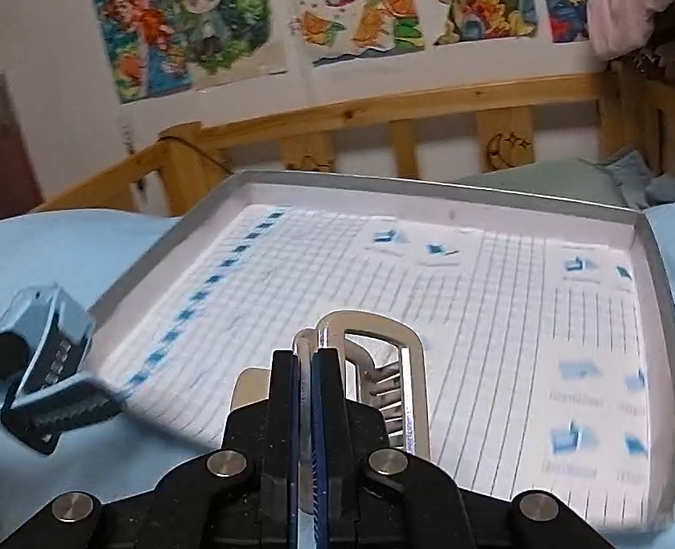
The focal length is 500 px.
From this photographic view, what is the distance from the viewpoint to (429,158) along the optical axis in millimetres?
1065

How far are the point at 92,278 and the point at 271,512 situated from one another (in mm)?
350

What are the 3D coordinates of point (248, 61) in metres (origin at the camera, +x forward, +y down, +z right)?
(1.070, -0.498, -0.205)

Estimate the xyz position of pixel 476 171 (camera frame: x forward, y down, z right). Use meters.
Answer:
(1.049, -0.222, 0.311)

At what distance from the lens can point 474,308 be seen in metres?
0.31

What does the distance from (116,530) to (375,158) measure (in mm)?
1078

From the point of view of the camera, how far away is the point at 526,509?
0.07 meters

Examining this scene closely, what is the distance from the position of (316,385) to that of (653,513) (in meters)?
0.18

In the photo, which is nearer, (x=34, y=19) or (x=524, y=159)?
(x=524, y=159)

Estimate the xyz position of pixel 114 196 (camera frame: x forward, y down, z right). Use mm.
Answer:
(950, -158, -464)

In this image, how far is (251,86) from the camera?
1.10 metres

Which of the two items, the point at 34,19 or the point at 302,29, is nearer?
the point at 302,29

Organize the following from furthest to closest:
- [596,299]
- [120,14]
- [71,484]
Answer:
[120,14] → [596,299] → [71,484]

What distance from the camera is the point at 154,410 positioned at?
275 millimetres

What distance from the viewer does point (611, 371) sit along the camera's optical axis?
0.828 feet

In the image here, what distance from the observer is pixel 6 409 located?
0.15 m

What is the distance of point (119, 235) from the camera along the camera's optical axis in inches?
16.18

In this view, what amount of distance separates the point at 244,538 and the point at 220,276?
1.017 feet

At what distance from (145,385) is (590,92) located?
38.47 inches

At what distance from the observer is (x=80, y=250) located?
387 mm

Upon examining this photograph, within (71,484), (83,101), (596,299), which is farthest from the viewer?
(83,101)

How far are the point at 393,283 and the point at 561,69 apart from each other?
85.2cm

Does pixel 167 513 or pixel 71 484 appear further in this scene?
pixel 71 484
